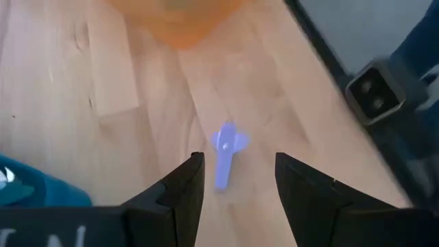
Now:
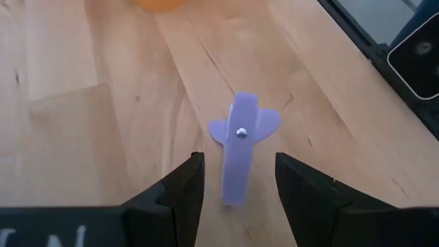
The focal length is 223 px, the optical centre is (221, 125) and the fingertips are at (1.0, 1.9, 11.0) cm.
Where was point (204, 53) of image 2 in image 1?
[211, 81]
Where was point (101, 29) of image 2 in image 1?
[140, 63]
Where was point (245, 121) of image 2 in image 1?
[228, 141]
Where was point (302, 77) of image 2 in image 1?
[282, 102]
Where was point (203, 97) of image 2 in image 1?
[207, 116]
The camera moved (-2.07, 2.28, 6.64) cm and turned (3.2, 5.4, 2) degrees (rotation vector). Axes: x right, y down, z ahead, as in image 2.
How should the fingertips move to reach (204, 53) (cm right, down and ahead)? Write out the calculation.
Same point in image 1: (211, 81)
Lens distortion: small
With the camera's turn undone = (211, 81) rotated by (-3.2, -5.4, -2) degrees = (189, 94)
Disparity in y = 94 - 53 = 41 px
Pixels from centre = 94 - 125 = -31 px
Depth = (focal length * move down - pixels from centre * move ahead) / disparity = (223 * 2.28 - (-31) * 6.64) / 41 = (508.44 - (-205.84)) / 41 = 714.28 / 41 = 17.4 cm
Right of the camera = (x - centre x) * depth / focal length = (204 - 221) * 17.4 / 223 = -1.3 cm
Down from the camera = (y - centre y) * depth / focal length = (53 - 125) * 17.4 / 223 = -5.6 cm
From the fingertips = (right, down, depth) - fingertips = (-1.3, -5.6, 17.4) - (1.0, 1.9, 11.0) = (-2.3, -7.5, 6.4) cm
Is that point where the fingertips would close? no
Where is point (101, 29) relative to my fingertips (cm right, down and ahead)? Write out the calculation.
Same point in image 1: (140, 63)
Lens distortion: small
With the camera's turn undone = (140, 63) rotated by (-3.2, -5.4, -2) degrees = (115, 77)
Disparity in y = 77 - 29 = 48 px
Pixels from centre = 77 - 125 = -48 px
Depth = (focal length * move down - pixels from centre * move ahead) / disparity = (223 * 2.28 - (-48) * 6.64) / 48 = (508.44 - (-318.72)) / 48 = 827.16 / 48 = 17.2 cm
Right of the camera ~ -9.3 cm
Down from the camera ~ -7.6 cm
From the fingertips = (right, down, depth) - fingertips = (-9.3, -7.6, 17.2) - (1.0, 1.9, 11.0) = (-10.3, -9.5, 6.2) cm
Is that point where the fingertips would close? no
